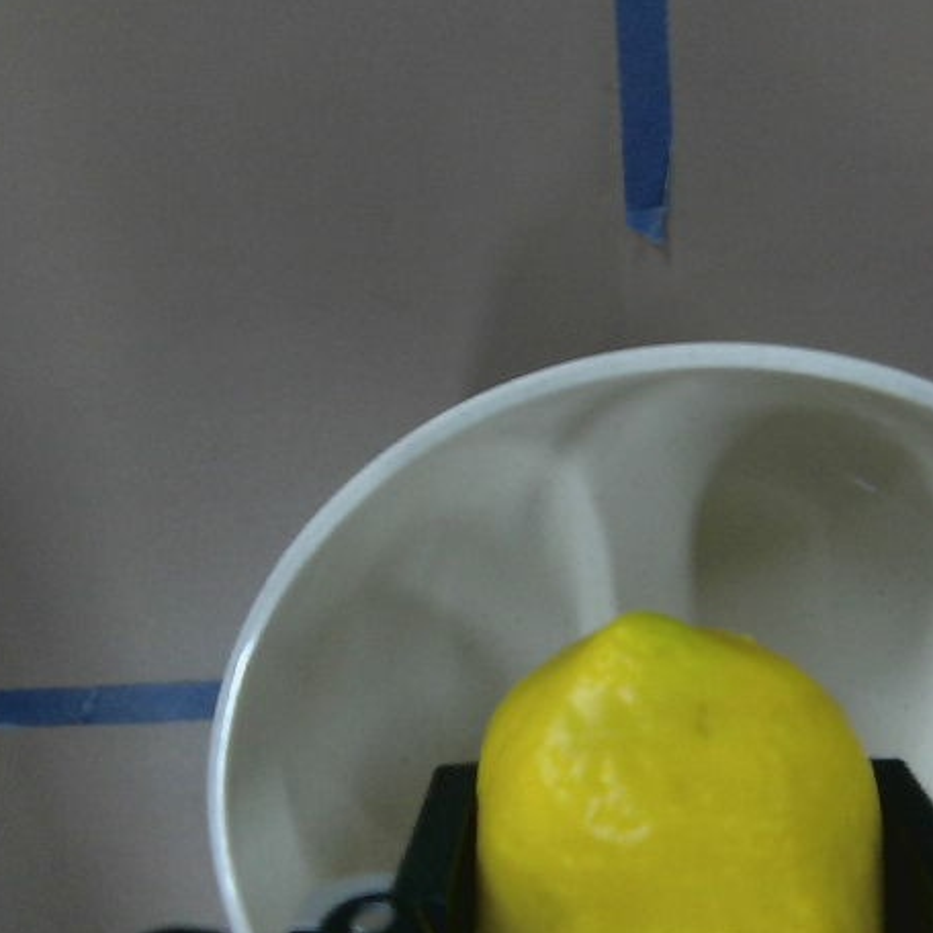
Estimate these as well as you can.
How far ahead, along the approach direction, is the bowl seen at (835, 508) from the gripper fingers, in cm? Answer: About 4.7 centimetres along the axis.
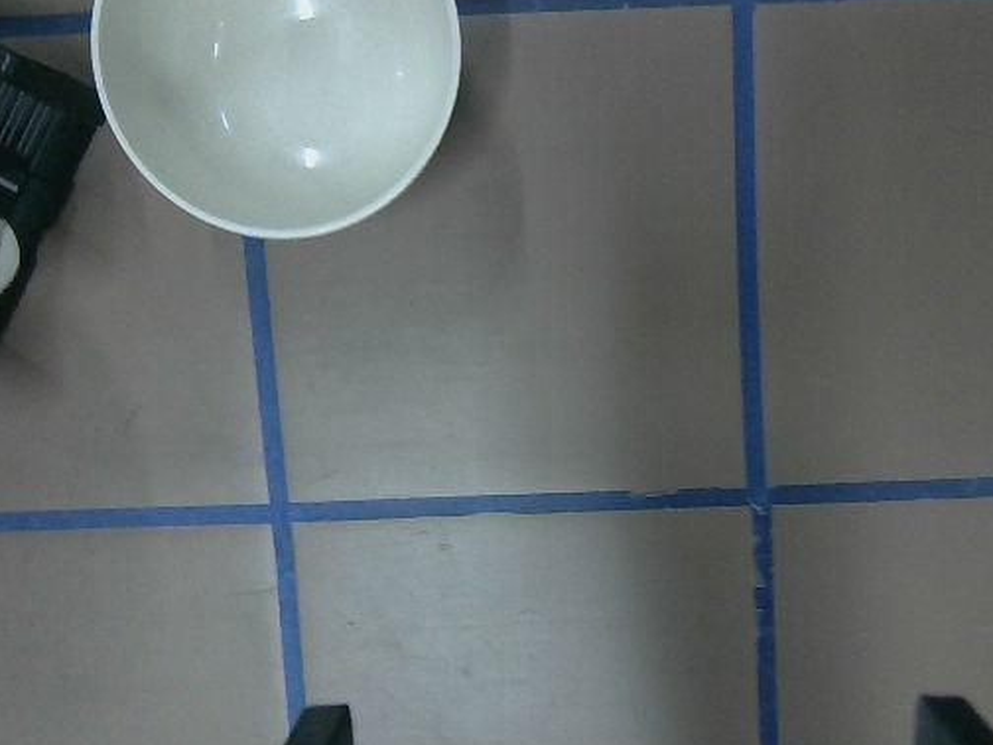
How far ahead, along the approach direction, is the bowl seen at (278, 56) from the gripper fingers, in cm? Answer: About 29.9 centimetres along the axis.
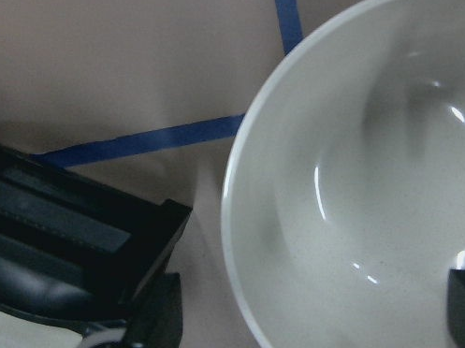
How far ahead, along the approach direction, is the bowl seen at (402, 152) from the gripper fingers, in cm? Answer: About 5.1 centimetres along the axis.
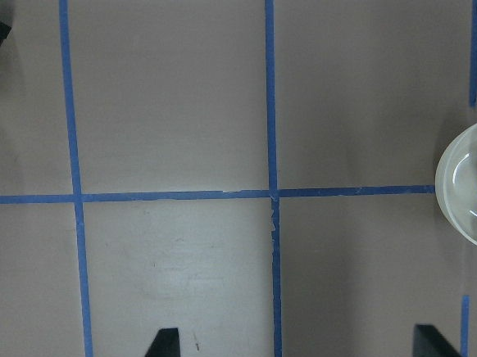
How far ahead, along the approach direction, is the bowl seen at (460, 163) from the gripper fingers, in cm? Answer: About 31.5 centimetres along the axis.
